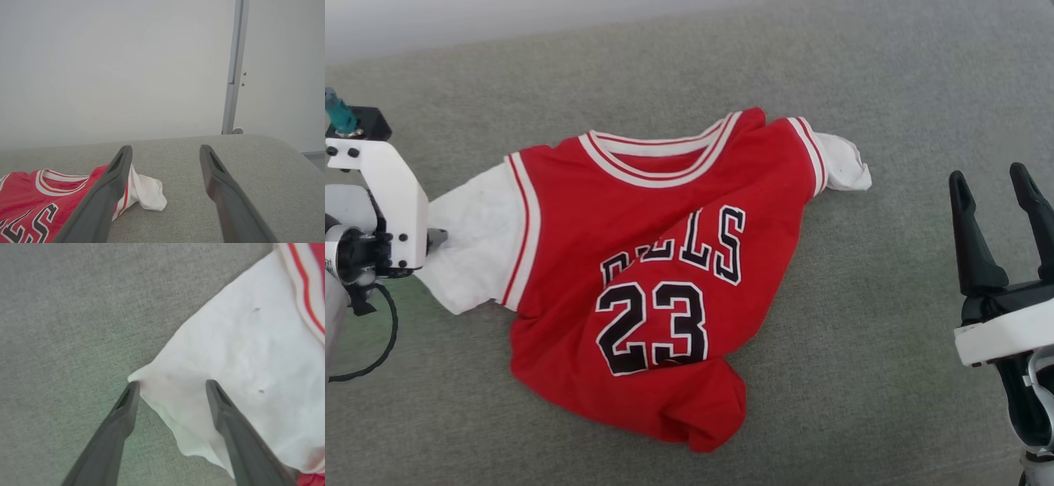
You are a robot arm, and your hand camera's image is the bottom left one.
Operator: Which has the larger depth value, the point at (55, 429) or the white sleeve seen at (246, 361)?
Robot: the point at (55, 429)
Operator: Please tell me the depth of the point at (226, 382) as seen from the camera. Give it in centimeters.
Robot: approximately 10 cm
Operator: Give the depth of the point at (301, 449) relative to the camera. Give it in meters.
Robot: approximately 0.10 m
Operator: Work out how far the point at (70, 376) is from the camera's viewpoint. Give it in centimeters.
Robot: approximately 12 cm
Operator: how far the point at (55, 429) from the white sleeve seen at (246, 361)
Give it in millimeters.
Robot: approximately 139 mm
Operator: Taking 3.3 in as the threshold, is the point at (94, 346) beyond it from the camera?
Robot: yes
